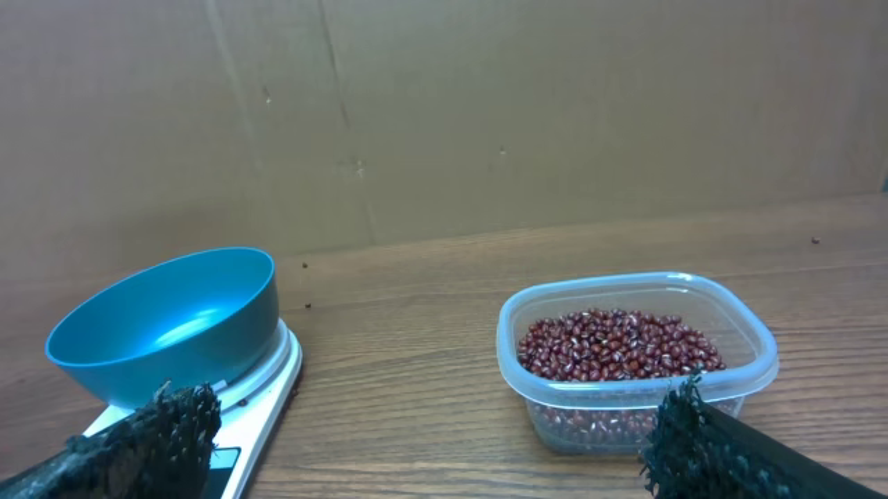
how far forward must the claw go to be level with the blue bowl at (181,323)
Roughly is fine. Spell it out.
Twenty-eight centimetres

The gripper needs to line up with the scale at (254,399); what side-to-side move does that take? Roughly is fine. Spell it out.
Fifteen centimetres left

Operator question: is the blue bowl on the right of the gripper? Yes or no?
No

